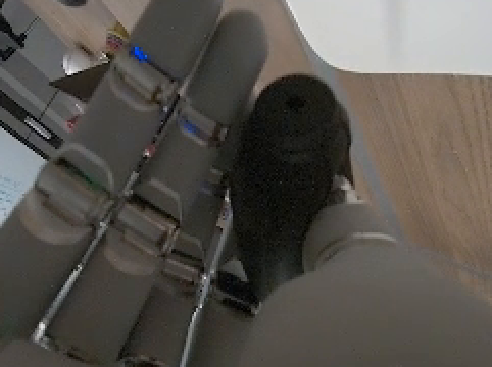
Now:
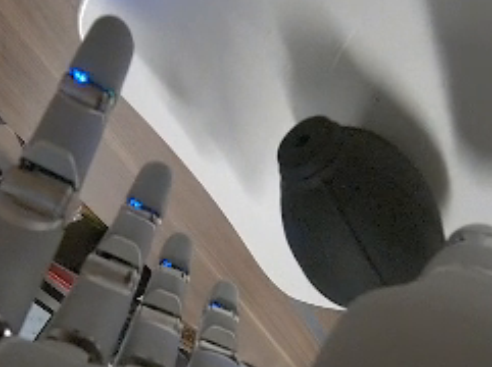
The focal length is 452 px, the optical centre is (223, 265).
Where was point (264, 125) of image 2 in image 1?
out of view
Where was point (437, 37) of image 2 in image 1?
out of view
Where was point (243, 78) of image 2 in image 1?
out of view
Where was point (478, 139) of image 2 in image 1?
out of view
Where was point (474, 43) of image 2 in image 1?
out of view
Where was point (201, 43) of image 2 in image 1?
out of view
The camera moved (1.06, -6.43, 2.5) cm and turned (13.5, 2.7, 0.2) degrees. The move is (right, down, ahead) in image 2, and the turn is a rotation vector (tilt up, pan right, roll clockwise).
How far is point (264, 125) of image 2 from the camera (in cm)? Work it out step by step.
Match in image 1: out of view, so can't triangulate
Depth by eye ≈ 17.4 cm
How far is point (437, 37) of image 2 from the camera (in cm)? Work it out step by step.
Match in image 1: out of view, so can't triangulate
Depth by eye ≈ 10.9 cm
